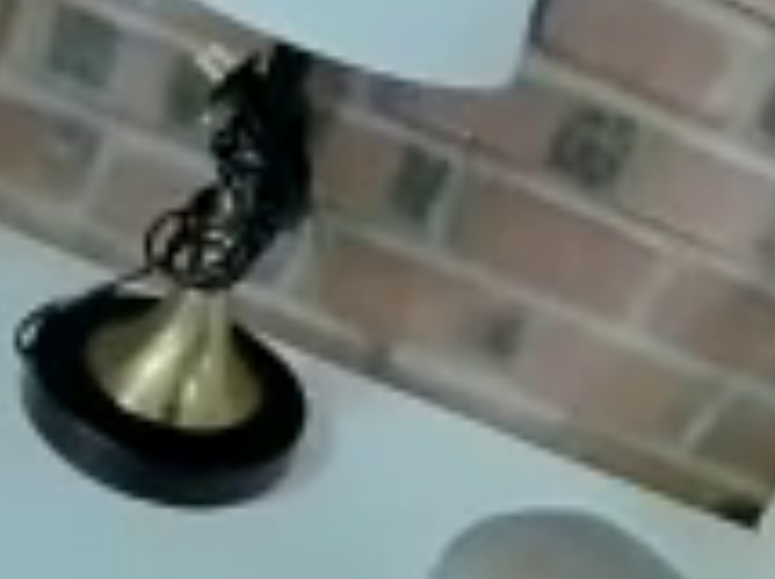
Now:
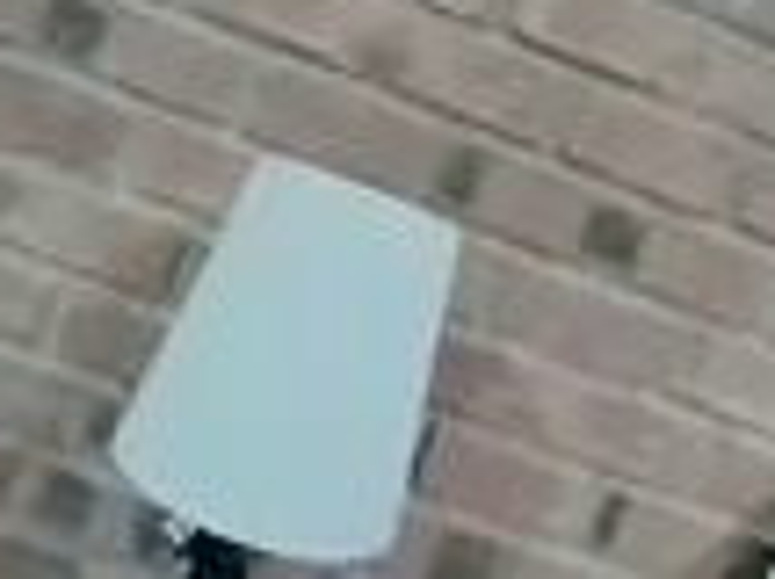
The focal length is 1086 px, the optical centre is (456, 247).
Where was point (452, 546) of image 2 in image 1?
[580, 122]
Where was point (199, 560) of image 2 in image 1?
[245, 101]
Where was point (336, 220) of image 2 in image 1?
out of view
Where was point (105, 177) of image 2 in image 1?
out of view
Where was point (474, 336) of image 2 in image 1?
out of view
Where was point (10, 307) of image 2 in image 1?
out of view
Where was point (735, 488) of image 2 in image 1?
out of view
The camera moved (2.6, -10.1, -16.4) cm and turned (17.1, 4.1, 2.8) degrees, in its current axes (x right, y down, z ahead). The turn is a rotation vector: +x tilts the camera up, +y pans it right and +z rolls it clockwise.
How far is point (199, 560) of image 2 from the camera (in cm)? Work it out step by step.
Same point in image 1: (245, 101)
Lens distortion: too large to triangulate
Estimated depth ≈ 58.9 cm
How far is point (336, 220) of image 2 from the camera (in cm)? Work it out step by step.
Same point in image 1: out of view, so can't triangulate
Estimated depth ≈ 52.8 cm
